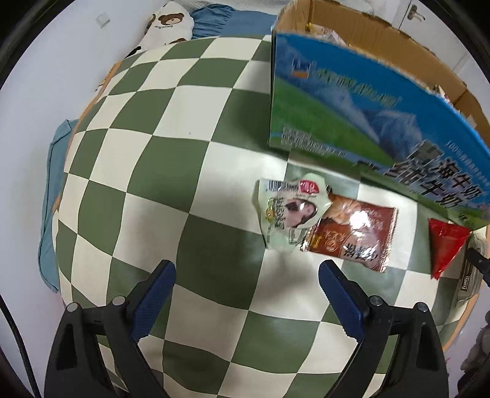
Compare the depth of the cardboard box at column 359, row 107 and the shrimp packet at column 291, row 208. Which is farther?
the shrimp packet

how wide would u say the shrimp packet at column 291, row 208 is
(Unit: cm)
about 5.8 cm

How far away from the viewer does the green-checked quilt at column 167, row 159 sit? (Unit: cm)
about 18.7 cm

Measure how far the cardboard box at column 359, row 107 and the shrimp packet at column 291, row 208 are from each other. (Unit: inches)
about 3.7 in

